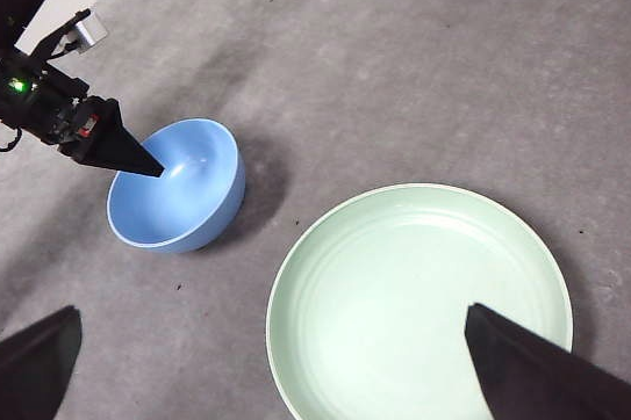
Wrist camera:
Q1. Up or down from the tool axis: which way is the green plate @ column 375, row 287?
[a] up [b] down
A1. b

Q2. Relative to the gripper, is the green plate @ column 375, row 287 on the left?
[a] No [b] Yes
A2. a

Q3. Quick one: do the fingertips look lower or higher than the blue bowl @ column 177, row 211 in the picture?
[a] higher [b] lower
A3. b

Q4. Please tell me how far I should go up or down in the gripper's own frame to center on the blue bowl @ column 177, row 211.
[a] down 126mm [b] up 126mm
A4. a

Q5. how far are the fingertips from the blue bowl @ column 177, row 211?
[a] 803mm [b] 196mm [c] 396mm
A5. c

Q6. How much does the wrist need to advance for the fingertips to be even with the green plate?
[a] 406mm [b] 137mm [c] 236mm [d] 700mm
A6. c

